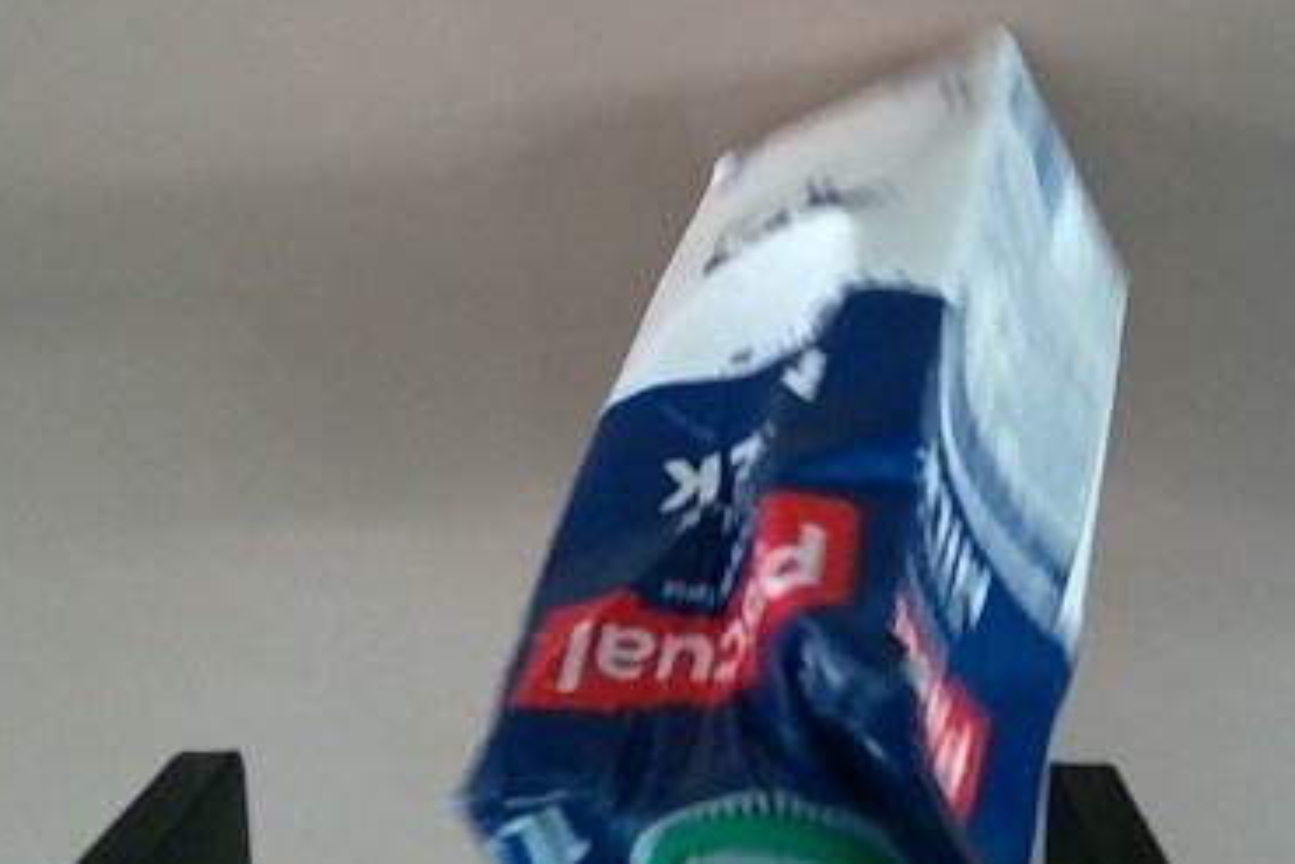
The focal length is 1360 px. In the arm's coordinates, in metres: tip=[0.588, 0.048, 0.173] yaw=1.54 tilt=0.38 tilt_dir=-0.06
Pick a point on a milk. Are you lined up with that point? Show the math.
Milk: pixel (848, 470)
Spot straight below the gripper: (661, 795)
Error right in the image ≈ 0.024 m
Error up in the image ≈ 0.026 m
Image right, in the arm's axes = (cos(yaw), sin(yaw)) = (cos(1.54), sin(1.54)) = (0.031, 1.000)
Image up, in the arm's axes = (-sin(yaw), cos(yaw)) = (-1.000, 0.031)
Move = error right × image right + error up × image up = 0.024 × (0.031, 1.000) + 0.026 × (-1.000, 0.031) = (-0.025, 0.025) m
New position = tip + move = (0.588, 0.048) + (-0.025, 0.025) = (0.563, 0.073) m
Length of the move = √((-0.025)² + 0.025²) = 0.035 m
Lined up (within 0.02 m)? 0.035 ≥ 0.02, so no
